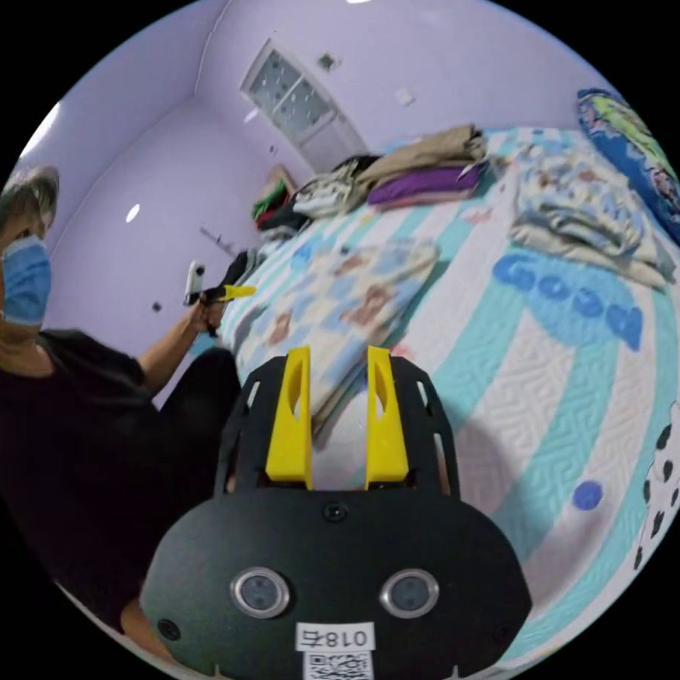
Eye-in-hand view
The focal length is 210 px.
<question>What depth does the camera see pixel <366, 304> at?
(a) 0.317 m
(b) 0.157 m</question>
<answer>a</answer>
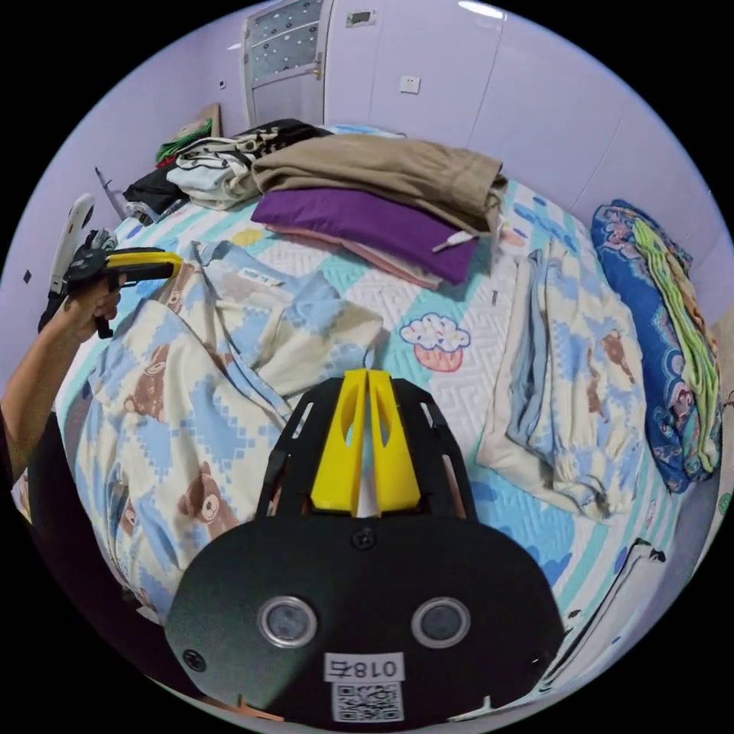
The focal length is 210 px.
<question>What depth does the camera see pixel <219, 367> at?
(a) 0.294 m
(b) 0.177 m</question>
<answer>b</answer>
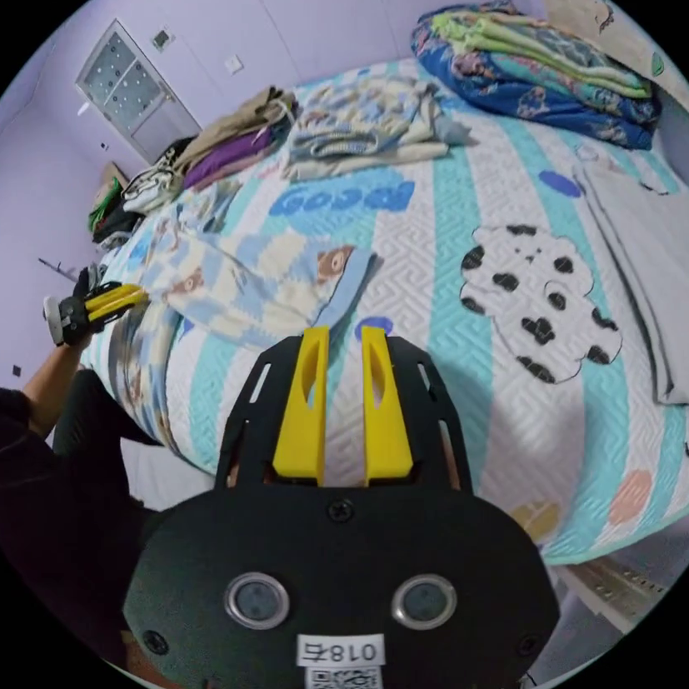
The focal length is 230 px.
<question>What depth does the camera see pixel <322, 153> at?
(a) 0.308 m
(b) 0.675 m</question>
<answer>a</answer>
